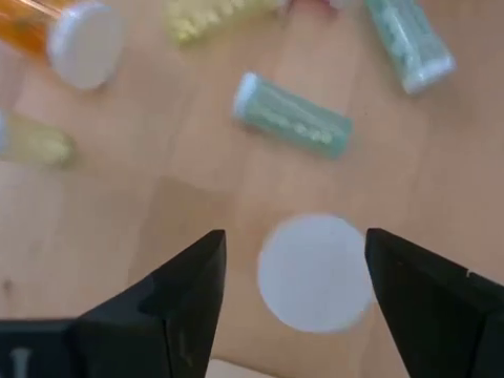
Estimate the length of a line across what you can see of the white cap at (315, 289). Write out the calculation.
True span ≈ 4.4 cm
Endpoints: (307, 216), (320, 331)
Span in the image = √((320 - 307)² + (331 - 216)²) = 116 px
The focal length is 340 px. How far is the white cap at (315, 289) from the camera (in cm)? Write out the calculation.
Depth = focal length × true span / span in the image = 340 × 4.4 / 116 = 12.9 cm
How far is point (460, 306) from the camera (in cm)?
6.3
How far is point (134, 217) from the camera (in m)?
0.195
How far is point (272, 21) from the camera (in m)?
0.203
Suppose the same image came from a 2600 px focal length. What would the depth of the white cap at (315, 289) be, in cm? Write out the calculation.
Depth = focal length × true span / span in the image = 2600 × 4.4 / 116 = 98.6 cm
